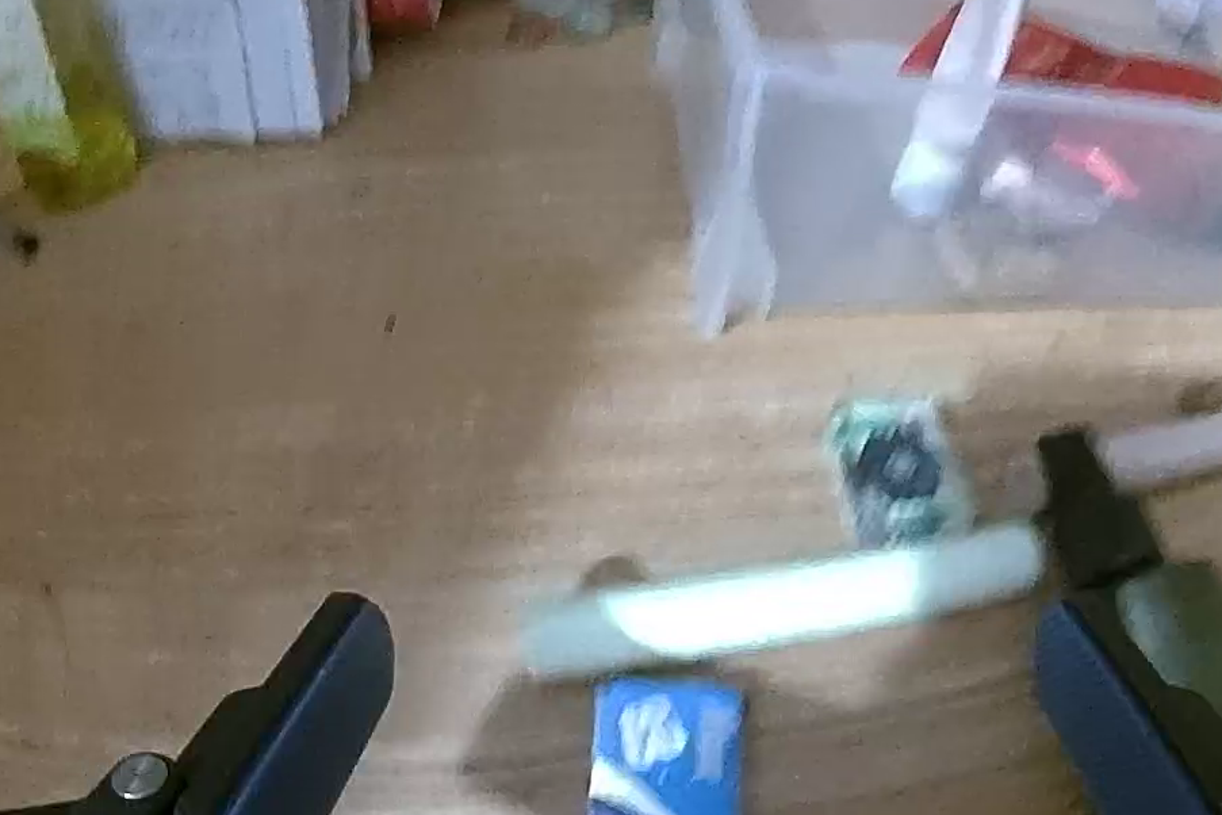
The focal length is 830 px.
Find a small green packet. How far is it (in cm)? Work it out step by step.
Location: (900, 473)
Edges: (837, 484), (954, 454)
Size in the image = sqrt((954 - 837)^2 + (484 - 454)^2) = 121 px
Real size: about 2.8 cm
Depth = focal length * real size / size in the image = 830 * 2.8 / 121 = 19.2 cm
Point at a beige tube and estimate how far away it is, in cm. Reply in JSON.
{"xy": [1187, 446], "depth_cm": 19.2}
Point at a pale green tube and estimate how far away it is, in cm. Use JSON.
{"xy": [781, 608], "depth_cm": 15.6}
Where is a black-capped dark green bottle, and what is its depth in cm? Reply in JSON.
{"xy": [1096, 530], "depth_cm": 15.5}
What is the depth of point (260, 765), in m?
0.070
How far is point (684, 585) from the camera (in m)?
0.157
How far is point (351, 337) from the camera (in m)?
0.204
